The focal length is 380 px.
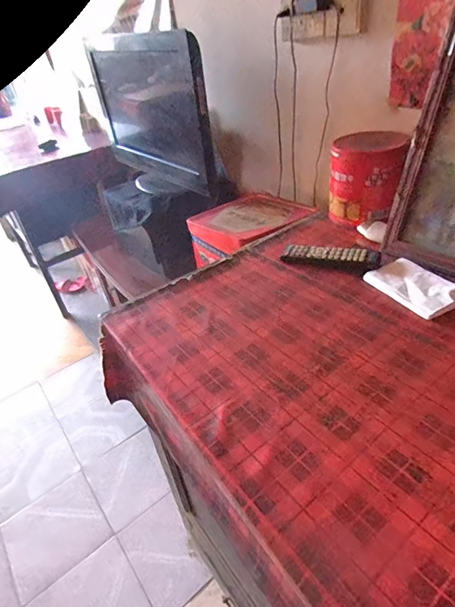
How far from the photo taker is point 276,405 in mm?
471

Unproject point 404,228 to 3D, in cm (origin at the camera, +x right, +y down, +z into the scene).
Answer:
(32.7, -13.8, 69.5)

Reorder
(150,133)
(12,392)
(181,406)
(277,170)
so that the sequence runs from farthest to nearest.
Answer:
(12,392), (150,133), (277,170), (181,406)

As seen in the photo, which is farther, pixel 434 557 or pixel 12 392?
pixel 12 392

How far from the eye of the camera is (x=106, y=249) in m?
1.520

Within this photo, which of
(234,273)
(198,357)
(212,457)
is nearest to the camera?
(212,457)

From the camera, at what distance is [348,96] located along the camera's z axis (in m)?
0.862

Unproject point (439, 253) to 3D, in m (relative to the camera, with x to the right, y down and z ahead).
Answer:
(0.370, -0.088, 0.657)

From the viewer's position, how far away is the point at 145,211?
122.5cm

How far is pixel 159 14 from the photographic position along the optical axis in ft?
4.115

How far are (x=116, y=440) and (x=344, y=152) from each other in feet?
4.344

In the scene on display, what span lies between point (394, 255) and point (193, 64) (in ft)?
2.181

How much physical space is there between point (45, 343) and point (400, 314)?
2.014 m

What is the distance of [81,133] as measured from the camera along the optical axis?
89.71 inches

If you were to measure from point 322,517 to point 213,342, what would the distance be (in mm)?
283

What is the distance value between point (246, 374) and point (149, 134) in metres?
1.022

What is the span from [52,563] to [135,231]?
1.152 metres

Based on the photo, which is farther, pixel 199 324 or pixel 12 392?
pixel 12 392

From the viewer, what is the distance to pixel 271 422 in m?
0.452

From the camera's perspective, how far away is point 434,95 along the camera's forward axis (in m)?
0.620

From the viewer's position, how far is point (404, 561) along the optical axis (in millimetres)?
324

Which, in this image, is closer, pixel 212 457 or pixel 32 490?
pixel 212 457

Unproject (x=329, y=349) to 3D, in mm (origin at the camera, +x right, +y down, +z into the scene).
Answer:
(147, 65, 539)
